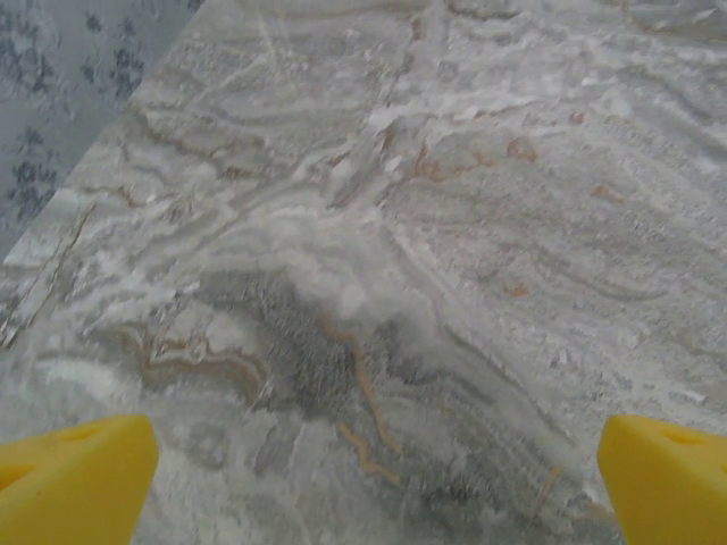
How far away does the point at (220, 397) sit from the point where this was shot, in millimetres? Approx. 171 mm.
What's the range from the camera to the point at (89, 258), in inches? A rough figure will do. Approx. 8 in.
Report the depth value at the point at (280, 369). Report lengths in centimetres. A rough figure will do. Approx. 17 cm.
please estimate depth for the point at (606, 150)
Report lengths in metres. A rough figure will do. Approx. 0.20 m.
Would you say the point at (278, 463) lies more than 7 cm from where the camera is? Yes.
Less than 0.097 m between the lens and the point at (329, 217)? No.
